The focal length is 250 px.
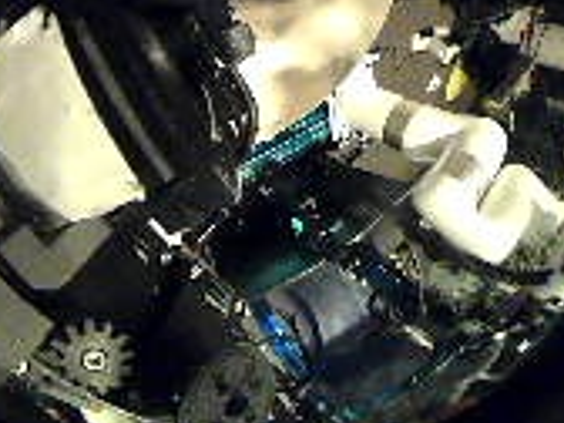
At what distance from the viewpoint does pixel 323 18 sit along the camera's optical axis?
30.4 cm

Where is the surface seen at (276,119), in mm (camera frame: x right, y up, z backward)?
(-6, 135, -383)

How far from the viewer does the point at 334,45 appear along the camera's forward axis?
1.136 feet

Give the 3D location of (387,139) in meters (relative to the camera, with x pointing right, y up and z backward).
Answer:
(0.188, 0.107, -0.457)

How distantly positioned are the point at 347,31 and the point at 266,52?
15.5 centimetres

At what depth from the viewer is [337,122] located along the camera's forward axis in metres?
0.541

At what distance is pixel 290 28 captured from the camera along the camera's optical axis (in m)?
0.289

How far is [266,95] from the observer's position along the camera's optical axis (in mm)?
345

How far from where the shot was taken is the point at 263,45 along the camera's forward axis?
287mm

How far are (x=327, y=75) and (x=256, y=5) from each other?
175 mm

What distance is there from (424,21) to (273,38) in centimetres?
198.0

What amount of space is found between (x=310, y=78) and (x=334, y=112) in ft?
0.538

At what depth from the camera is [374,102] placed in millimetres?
458

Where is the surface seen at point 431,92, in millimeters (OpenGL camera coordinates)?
(1407, 853, -2119)

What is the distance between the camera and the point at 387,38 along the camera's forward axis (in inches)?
54.83

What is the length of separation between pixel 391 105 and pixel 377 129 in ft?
0.158

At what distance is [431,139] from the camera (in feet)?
1.322
